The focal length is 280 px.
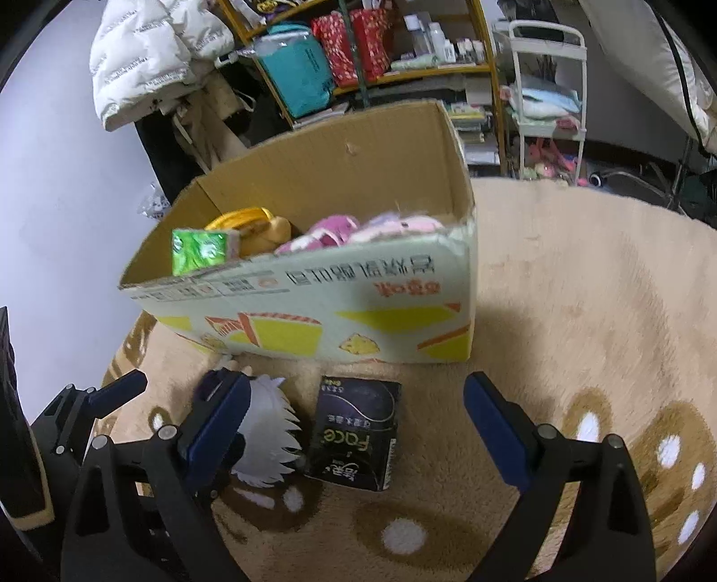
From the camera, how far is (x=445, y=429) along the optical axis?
14.6 centimetres

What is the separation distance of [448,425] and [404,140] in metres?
0.20

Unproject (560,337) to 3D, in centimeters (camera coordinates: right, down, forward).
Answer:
(13.5, 2.7, 14.7)

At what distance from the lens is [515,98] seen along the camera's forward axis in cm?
47.9

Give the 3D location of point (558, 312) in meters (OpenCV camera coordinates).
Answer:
(0.140, 0.011, 0.155)

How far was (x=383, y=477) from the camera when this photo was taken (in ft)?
0.40

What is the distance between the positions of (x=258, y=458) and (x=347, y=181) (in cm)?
21.9

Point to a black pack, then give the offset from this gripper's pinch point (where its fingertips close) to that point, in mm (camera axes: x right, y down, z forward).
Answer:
[356,437], offset (-1, 39, 7)

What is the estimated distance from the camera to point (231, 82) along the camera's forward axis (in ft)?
2.28

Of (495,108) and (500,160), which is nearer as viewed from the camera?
(495,108)

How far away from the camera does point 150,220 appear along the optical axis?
89.0 centimetres

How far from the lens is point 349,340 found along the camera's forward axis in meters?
0.15

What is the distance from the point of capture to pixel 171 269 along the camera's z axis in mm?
209

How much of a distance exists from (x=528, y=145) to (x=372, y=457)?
37.13 inches

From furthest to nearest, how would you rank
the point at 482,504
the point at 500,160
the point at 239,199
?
1. the point at 500,160
2. the point at 239,199
3. the point at 482,504

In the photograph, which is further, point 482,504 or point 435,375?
point 435,375

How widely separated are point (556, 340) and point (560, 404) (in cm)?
4.3

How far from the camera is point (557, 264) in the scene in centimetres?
17.3
